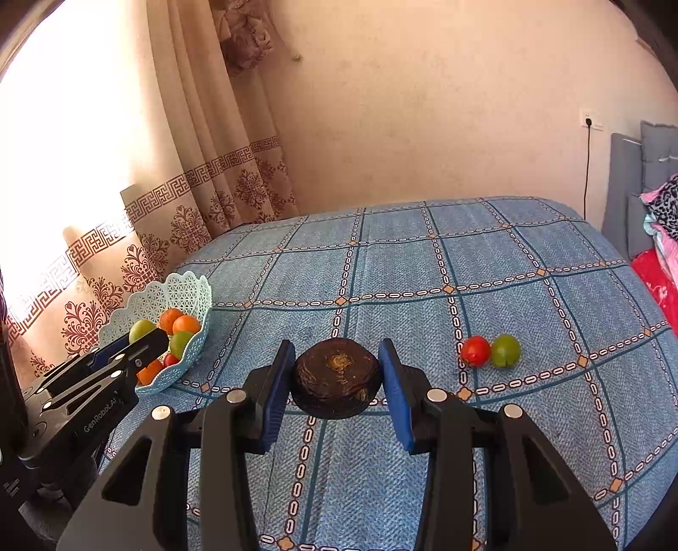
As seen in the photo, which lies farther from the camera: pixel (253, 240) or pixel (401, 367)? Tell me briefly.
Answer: Pixel (253, 240) is the farther one.
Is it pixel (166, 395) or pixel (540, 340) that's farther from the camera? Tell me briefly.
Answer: It would be pixel (166, 395).
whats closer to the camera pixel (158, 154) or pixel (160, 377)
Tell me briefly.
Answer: pixel (160, 377)
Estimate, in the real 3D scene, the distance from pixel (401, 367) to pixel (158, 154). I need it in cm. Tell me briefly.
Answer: About 64.3 cm.
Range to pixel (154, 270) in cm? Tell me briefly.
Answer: Estimated at 43.8 cm.
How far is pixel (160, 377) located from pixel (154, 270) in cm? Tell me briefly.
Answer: About 34.3 cm, straight-line.
